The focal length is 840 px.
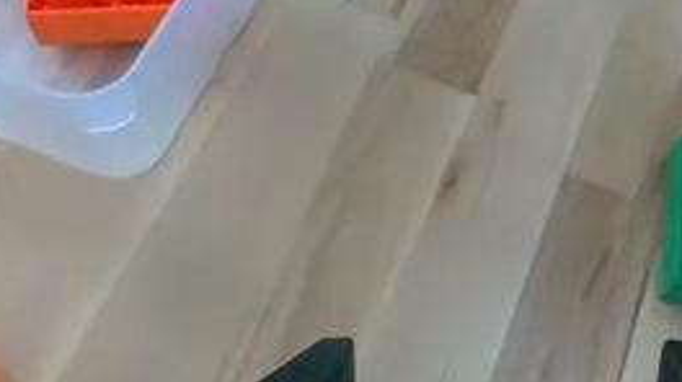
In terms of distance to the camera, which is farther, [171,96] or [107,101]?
[171,96]

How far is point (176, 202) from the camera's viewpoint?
315 millimetres

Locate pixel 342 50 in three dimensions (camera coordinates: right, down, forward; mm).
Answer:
(2, -57, 348)

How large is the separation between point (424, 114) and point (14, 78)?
0.481ft

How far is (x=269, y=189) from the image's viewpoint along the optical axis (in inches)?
12.48

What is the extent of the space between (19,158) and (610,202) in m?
0.22

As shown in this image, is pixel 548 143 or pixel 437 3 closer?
pixel 548 143

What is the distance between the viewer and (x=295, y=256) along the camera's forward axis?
304mm

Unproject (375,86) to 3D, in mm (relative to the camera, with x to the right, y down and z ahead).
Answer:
(15, -42, 340)

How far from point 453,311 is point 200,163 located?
0.359ft

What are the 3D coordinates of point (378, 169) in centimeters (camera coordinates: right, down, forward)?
(1.5, -0.8, 32.1)

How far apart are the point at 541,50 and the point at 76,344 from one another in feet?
0.70

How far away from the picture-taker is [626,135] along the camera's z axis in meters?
0.33

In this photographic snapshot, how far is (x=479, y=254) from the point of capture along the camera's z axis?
0.30 m

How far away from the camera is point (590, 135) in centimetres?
32.9

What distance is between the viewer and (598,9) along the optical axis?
360 millimetres

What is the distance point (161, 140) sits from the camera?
12.41 inches

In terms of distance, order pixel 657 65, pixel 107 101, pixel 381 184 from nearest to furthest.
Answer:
1. pixel 107 101
2. pixel 381 184
3. pixel 657 65

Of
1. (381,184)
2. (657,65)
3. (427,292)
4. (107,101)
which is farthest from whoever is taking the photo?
(657,65)

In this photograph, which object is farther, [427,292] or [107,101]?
[427,292]

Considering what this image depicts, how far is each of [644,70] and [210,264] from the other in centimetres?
19.5

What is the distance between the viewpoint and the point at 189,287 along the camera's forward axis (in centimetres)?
29.9

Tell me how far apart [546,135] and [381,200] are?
7.3 cm
